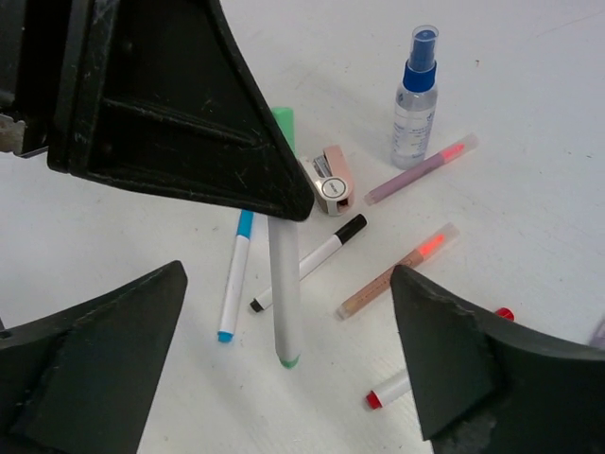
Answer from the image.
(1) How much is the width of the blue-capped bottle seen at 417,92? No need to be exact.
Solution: 0.03 m.
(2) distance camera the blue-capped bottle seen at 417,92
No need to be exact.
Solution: 0.27 m.
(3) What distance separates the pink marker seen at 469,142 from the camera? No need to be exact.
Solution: 0.34 m.
